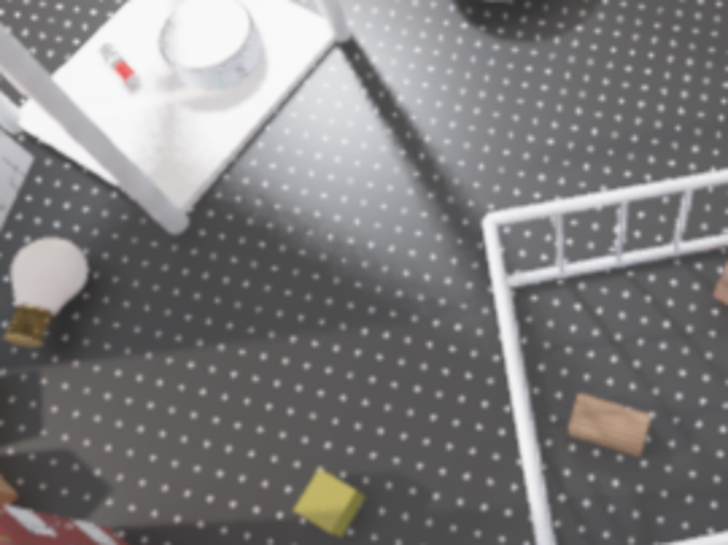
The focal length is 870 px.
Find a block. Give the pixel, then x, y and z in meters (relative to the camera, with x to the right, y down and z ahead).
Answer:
(608, 424), at (0.175, 0.110, 0.618)

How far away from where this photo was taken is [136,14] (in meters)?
0.865

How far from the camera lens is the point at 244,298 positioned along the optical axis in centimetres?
74.3

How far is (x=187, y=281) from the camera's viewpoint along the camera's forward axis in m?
0.760

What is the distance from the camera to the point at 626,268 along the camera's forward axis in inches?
26.60

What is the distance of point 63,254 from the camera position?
743mm

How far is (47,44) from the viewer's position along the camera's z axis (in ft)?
2.907
